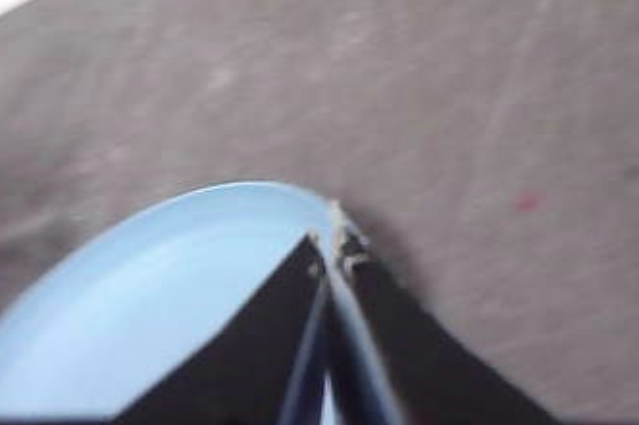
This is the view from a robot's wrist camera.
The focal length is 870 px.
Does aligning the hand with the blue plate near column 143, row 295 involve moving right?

no

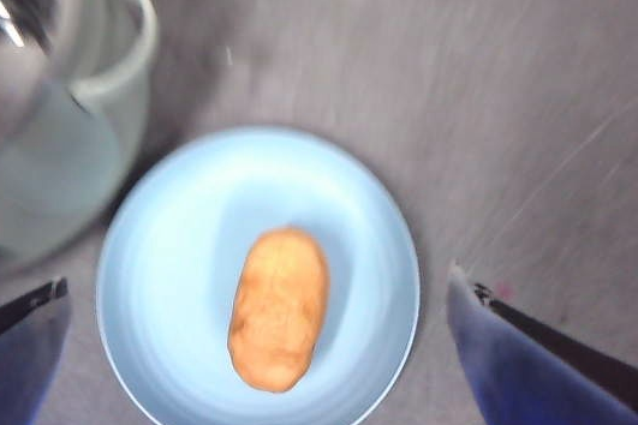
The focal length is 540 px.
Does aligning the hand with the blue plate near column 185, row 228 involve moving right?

no

